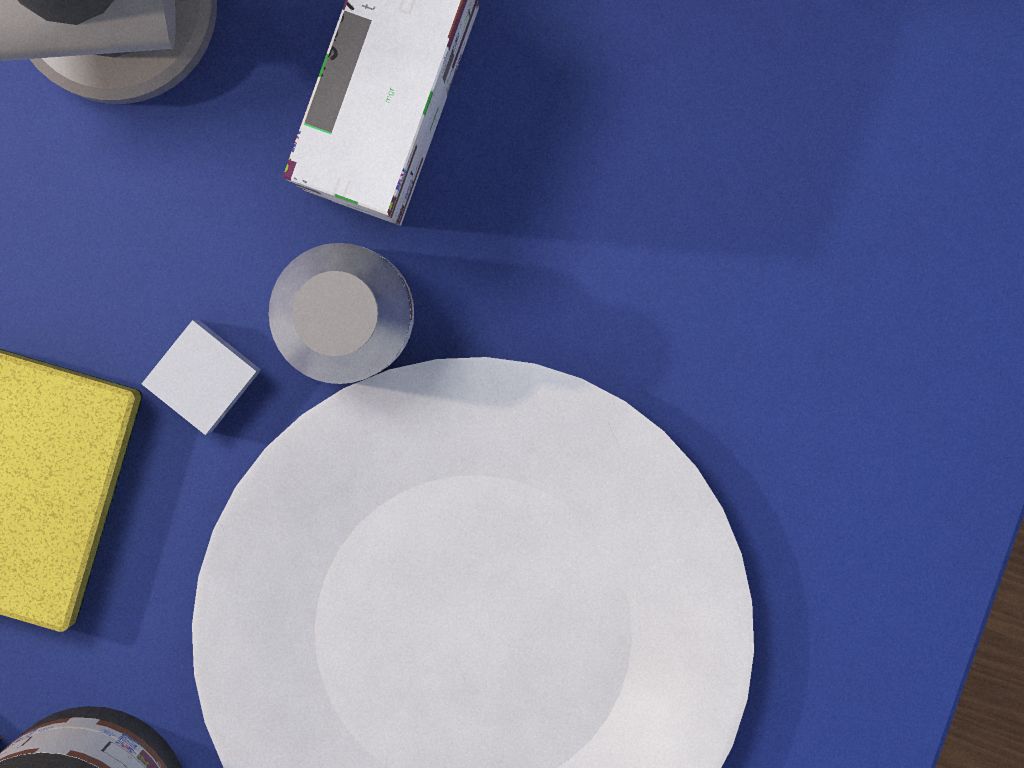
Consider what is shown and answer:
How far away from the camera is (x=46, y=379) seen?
1.394m

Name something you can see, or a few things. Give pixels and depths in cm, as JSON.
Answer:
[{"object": "bottle", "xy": [341, 313], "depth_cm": 131.0}]

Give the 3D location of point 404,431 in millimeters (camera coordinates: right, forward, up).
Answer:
(-41, 1417, -18)

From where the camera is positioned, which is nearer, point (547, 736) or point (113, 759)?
point (113, 759)

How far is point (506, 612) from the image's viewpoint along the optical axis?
1.427m

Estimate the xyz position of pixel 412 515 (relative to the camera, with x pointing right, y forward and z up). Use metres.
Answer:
(-0.038, 1.426, -0.050)

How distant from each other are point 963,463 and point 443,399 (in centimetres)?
20.2

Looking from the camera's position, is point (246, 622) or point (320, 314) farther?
point (246, 622)

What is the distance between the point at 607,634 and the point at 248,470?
0.152m

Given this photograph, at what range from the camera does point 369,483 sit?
4.666ft

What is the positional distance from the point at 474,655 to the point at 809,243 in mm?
204

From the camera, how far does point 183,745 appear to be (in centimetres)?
143.2

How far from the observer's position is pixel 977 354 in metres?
1.430

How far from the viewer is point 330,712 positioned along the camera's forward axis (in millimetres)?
1427

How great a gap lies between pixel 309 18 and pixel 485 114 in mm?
77

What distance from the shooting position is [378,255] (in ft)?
4.415

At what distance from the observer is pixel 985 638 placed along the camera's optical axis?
7.302 ft
